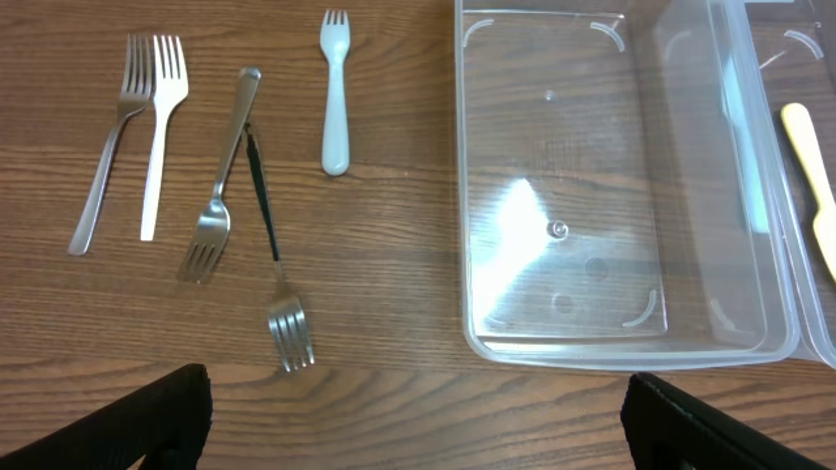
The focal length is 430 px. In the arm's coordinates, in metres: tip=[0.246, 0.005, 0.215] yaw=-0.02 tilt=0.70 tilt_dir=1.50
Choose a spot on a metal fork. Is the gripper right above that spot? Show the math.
Metal fork: pixel (210, 236)
Going straight down, the gripper lands at: (403, 356)
Error right in the image ≈ -0.149 m
Error up in the image ≈ 0.087 m
Image right, in the arm's axes = (cos(yaw), sin(yaw)) = (cos(-0.02), sin(-0.02)) = (1.000, -0.020)
Image up, in the arm's axes = (-sin(yaw), cos(yaw)) = (0.020, 1.000)
Move = error right · image right + error up · image up = -0.149 · (1.000, -0.020) + 0.087 · (0.020, 1.000) = (-0.147, 0.090) m
Goal = tip + move = (0.246, 0.005) + (-0.147, 0.090) = (0.099, 0.095) m
Distance to move = √((-0.147)² + 0.090²) = 0.172 m
Lined up (within 0.02 m)? 0.172 ≥ 0.02, so no
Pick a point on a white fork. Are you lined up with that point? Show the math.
White fork: pixel (173, 78)
Going straight down, the gripper lands at: (403, 356)
Error right in the image ≈ -0.199 m
Error up in the image ≈ 0.223 m
Image right, in the arm's axes = (cos(yaw), sin(yaw)) = (cos(-0.02), sin(-0.02)) = (1.000, -0.020)
Image up, in the arm's axes = (-sin(yaw), cos(yaw)) = (0.020, 1.000)
Move = error right · image right + error up · image up = -0.199 · (1.000, -0.020) + 0.223 · (0.020, 1.000) = (-0.195, 0.227) m
Goal = tip + move = (0.246, 0.005) + (-0.195, 0.227) = (0.051, 0.232) m
Distance to move = √((-0.195)² + 0.227²) = 0.299 m
Lined up (within 0.02 m)? 0.299 ≥ 0.02, so no
